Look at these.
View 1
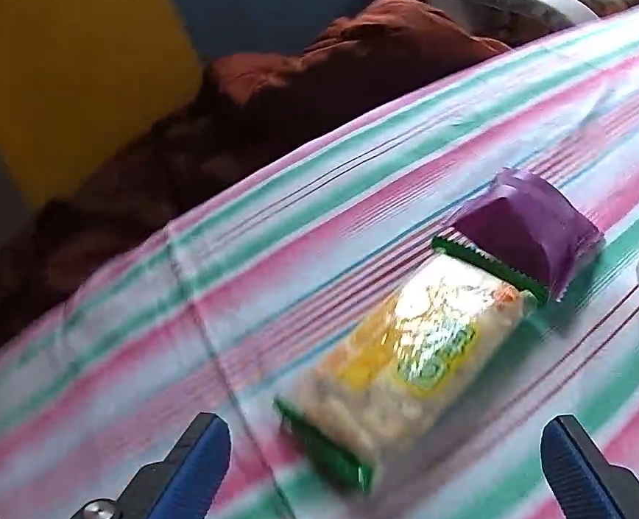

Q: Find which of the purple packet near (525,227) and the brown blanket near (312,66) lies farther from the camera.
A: the brown blanket
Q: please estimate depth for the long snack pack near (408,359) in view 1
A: approximately 16.0 cm
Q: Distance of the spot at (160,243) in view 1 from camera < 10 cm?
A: no
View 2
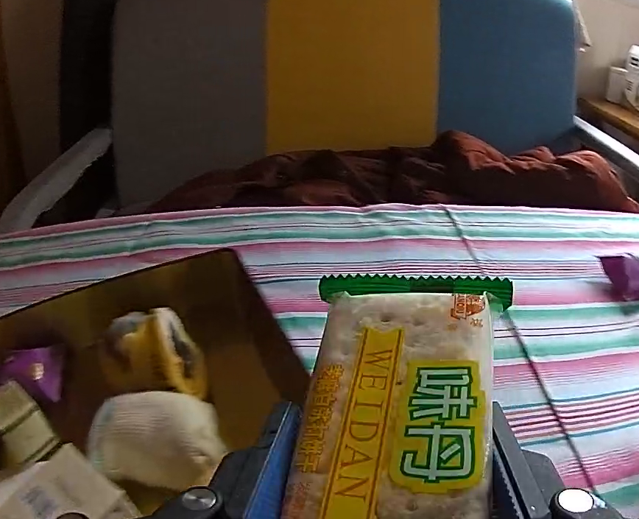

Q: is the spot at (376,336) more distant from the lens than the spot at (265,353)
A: no
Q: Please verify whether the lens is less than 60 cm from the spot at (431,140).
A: no
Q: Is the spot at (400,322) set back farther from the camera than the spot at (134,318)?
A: no
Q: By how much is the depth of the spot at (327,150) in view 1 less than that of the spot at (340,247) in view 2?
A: 13.2 cm
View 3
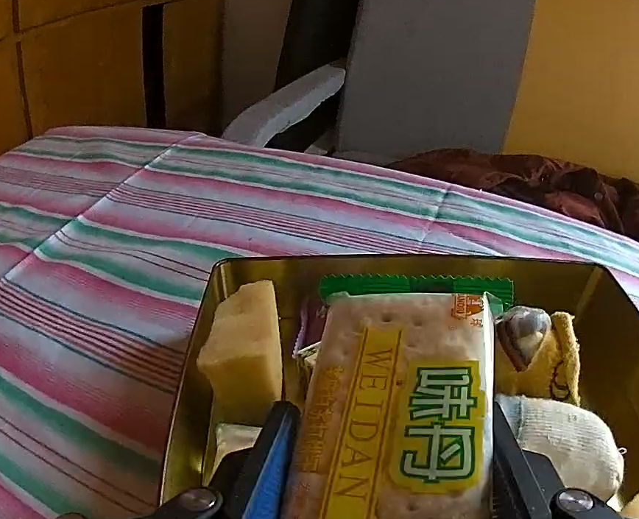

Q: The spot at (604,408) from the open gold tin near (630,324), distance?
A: approximately 6.0 cm
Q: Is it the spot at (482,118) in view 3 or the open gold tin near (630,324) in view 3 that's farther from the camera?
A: the spot at (482,118) in view 3
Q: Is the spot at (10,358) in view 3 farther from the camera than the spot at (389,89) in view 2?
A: no
